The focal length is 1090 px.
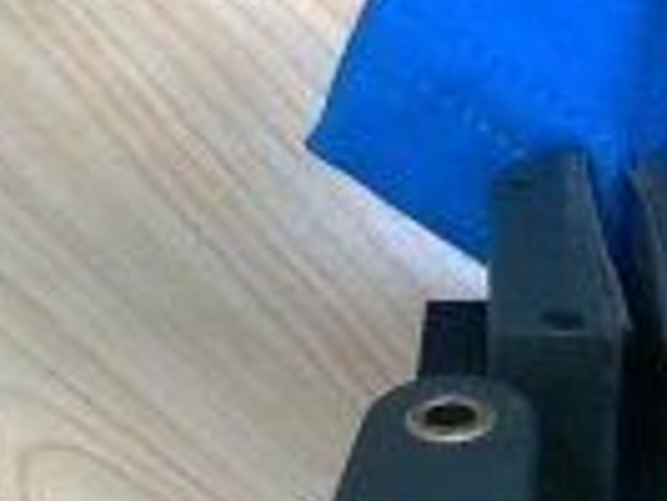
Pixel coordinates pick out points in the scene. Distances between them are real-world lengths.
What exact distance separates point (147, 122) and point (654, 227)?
0.162 meters

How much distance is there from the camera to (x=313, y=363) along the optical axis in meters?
0.199

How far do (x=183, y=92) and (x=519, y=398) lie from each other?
17.6 cm

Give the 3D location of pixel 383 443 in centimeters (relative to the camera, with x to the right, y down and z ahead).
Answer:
(0.3, 1.2, 6.8)

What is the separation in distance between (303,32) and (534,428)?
0.186m

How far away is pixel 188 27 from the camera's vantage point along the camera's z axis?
0.811 ft

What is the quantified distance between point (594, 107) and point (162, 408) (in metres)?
0.115

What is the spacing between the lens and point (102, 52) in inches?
9.63

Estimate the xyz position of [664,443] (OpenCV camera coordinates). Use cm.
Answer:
(2.3, 1.4, 7.6)

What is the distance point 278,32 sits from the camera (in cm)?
24.4

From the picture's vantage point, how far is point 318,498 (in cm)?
18.6

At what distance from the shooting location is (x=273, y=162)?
0.736ft

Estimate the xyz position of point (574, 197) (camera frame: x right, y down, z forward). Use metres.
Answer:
(0.021, -0.004, 0.092)

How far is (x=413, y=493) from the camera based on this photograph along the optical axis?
2.49 inches

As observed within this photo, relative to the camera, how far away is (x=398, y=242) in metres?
0.211

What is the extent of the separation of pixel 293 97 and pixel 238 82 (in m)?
0.013

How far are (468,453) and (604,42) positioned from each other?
0.056 metres

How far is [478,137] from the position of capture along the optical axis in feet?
0.351
